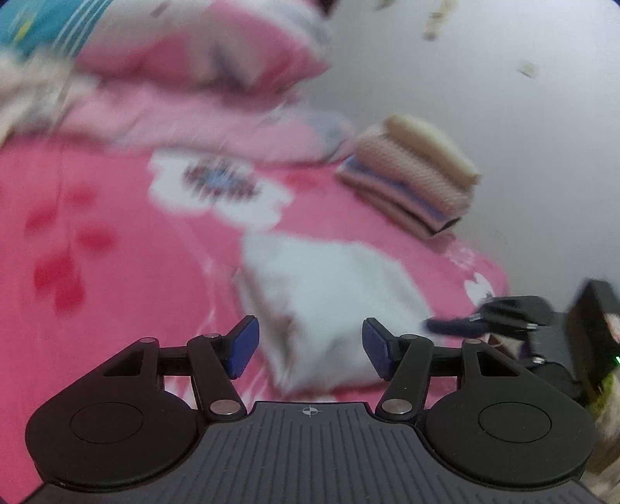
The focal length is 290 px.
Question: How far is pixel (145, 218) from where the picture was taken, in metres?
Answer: Maybe 0.289 metres.

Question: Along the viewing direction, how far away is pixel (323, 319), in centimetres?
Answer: It's 20.7 centimetres away.

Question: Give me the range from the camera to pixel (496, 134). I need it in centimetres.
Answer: The camera is 116.5 centimetres from pixel (496, 134).

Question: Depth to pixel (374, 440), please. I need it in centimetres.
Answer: 5.3 centimetres or so.

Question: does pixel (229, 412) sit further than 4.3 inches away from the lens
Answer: No.

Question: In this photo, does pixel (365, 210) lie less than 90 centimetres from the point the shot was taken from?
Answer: Yes.

